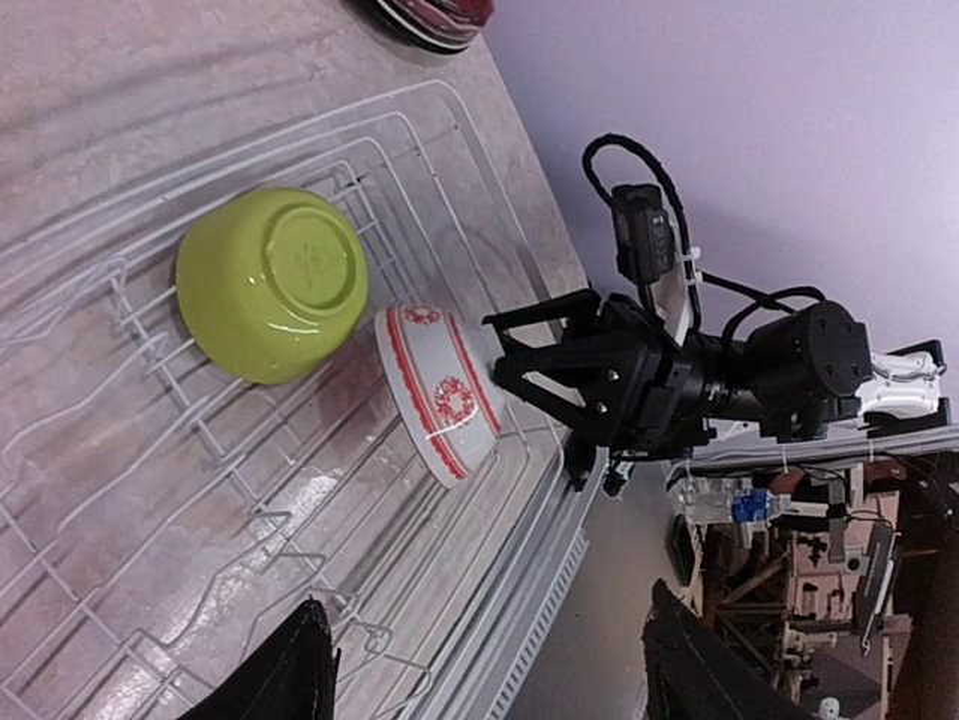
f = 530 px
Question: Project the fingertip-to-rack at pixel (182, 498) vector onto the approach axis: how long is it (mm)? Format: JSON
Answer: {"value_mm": 129}

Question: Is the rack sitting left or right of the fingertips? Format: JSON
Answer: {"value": "left"}

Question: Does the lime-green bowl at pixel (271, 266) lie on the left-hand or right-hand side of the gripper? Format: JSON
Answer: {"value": "left"}

